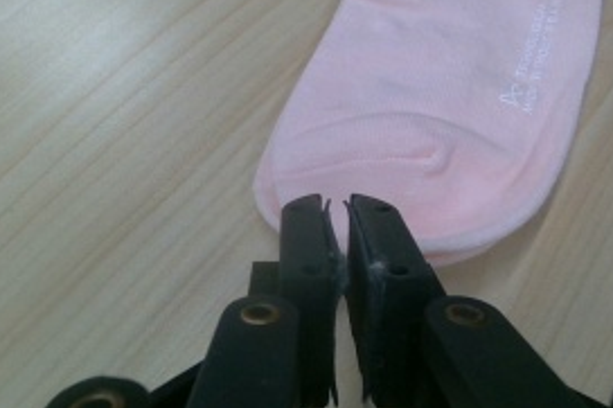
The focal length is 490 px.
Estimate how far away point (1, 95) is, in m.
0.179
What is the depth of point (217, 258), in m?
0.140
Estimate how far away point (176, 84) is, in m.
0.172
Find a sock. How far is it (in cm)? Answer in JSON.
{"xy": [427, 125], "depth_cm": 13.7}
